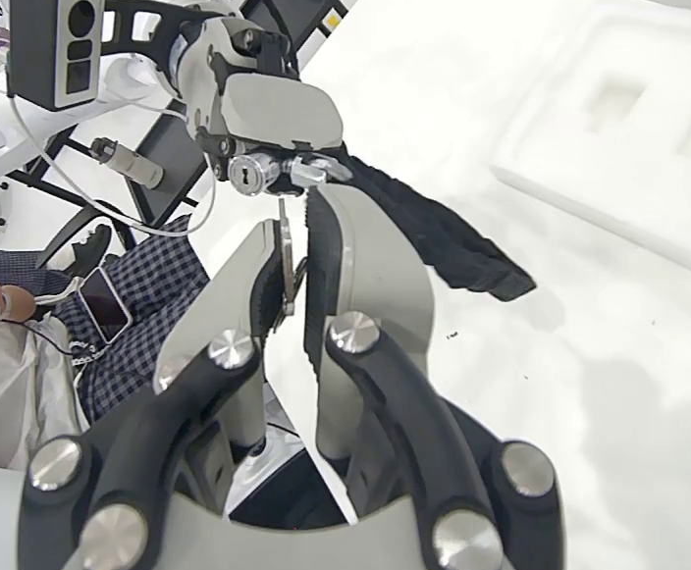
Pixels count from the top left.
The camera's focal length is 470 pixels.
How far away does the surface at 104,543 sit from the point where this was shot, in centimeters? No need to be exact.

6cm

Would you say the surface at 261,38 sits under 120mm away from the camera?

no

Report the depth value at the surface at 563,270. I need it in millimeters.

452mm

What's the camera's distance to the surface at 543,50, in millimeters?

501mm

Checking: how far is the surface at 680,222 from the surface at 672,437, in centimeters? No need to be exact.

17cm

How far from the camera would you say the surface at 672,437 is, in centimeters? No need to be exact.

38cm

